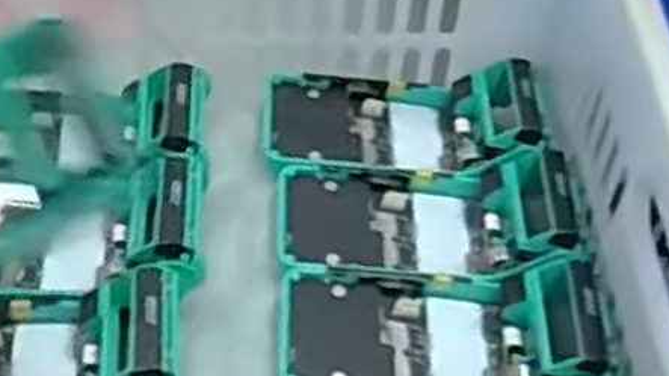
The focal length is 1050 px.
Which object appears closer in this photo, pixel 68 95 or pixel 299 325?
pixel 68 95

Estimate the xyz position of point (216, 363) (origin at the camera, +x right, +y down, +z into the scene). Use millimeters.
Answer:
(-63, 94, 568)

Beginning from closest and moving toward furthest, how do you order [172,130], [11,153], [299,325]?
[11,153], [299,325], [172,130]

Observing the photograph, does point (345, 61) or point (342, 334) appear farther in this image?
point (345, 61)

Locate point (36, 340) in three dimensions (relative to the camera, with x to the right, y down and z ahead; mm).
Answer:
(-160, 82, 571)

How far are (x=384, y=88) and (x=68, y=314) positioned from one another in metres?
0.245

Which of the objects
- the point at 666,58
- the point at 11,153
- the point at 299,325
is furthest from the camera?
the point at 299,325

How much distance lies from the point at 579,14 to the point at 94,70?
0.968ft

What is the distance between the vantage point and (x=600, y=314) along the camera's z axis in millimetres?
539

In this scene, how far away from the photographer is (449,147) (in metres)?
0.671

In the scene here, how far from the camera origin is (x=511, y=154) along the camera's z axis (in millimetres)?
616

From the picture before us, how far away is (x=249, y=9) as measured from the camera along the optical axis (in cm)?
62.1

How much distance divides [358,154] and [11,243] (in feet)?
0.911

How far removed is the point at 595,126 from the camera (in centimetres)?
58.4

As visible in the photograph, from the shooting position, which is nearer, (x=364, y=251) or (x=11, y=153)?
(x=11, y=153)

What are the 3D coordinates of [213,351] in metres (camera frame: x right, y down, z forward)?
(-0.066, 0.089, 0.574)

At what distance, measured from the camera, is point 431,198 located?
2.075 feet

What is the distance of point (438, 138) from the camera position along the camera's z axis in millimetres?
675

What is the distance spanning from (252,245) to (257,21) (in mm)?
133

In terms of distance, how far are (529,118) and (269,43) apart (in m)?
0.163

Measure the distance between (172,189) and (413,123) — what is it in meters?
0.173

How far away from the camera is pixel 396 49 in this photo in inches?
25.75

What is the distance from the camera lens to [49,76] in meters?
0.401
